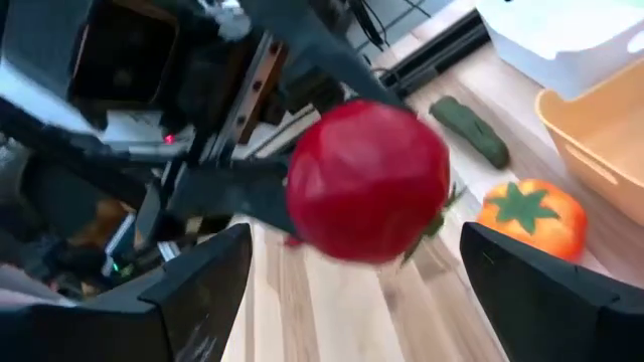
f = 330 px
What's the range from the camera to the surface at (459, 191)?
36.0 centimeters
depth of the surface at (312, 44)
13.3 centimeters
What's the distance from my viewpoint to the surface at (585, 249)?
25.9 centimeters
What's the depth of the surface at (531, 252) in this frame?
8.1 centimeters
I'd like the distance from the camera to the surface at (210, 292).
7.7 centimeters
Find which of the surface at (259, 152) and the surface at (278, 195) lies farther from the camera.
The surface at (259, 152)
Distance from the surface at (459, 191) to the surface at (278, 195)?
26.2 centimeters
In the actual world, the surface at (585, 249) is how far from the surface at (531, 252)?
24.0 centimeters
